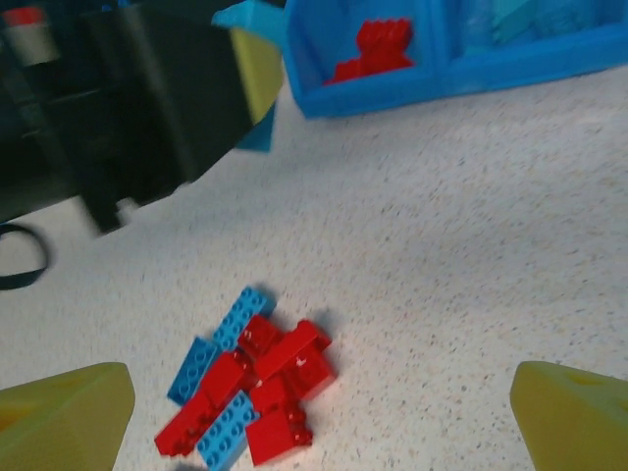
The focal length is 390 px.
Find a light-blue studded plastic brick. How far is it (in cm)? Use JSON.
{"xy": [203, 352], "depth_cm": 37.4}
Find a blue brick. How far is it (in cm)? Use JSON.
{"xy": [251, 303], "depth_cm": 37.5}
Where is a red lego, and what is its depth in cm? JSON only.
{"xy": [278, 434], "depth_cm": 29.8}
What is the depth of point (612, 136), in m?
0.32
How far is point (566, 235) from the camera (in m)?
0.30
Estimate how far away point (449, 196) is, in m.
0.36
